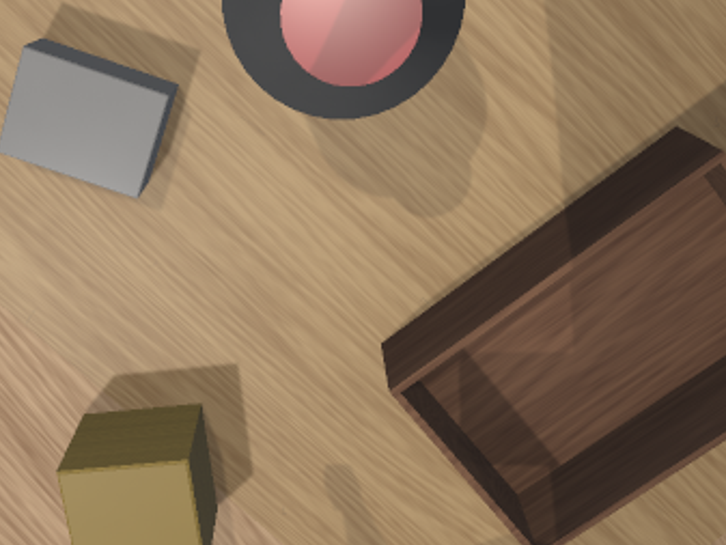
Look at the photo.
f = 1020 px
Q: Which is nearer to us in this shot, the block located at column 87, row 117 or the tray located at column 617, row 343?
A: block
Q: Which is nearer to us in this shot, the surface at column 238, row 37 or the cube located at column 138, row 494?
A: surface at column 238, row 37
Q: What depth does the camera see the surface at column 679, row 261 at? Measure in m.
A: 0.439
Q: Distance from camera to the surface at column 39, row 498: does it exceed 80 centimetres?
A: no
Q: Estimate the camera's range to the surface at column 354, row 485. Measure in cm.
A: 47.0
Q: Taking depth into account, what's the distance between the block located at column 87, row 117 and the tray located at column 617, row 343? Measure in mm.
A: 241
